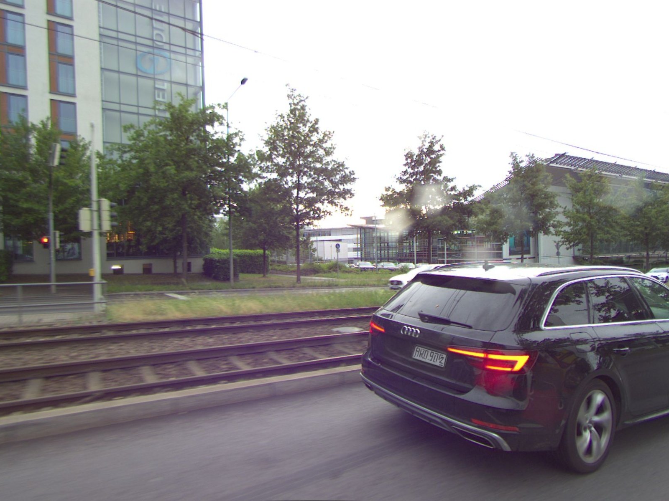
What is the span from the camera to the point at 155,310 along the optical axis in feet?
35.3

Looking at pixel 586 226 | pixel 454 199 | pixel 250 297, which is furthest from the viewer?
pixel 586 226

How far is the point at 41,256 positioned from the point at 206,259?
37.1 feet

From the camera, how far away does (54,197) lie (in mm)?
24294

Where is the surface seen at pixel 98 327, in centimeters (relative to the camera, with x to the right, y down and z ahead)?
(-502, 158, 853)

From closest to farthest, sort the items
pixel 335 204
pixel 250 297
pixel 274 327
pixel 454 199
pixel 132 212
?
pixel 274 327 < pixel 250 297 < pixel 132 212 < pixel 335 204 < pixel 454 199

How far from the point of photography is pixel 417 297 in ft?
7.96

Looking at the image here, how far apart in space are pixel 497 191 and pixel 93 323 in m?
39.9

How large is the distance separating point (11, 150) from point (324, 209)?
18.7m

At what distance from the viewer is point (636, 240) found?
2358 inches

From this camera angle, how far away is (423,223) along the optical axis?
104 feet

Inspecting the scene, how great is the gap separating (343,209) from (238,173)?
7832mm

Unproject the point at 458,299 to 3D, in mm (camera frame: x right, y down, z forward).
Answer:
(753, 289, 2551)

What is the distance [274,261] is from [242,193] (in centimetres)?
2564

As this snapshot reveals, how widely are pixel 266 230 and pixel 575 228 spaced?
35.7 meters

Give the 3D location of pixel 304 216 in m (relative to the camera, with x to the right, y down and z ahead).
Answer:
(-2.14, -2.28, 29.13)

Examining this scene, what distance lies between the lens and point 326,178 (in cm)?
2790

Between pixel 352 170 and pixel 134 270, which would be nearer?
pixel 352 170

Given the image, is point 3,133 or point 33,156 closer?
point 3,133

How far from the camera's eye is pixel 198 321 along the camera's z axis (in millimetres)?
9634

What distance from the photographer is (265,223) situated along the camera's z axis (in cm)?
3134

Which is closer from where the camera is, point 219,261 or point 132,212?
point 132,212

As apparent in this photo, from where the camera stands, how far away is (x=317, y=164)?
24.5 metres
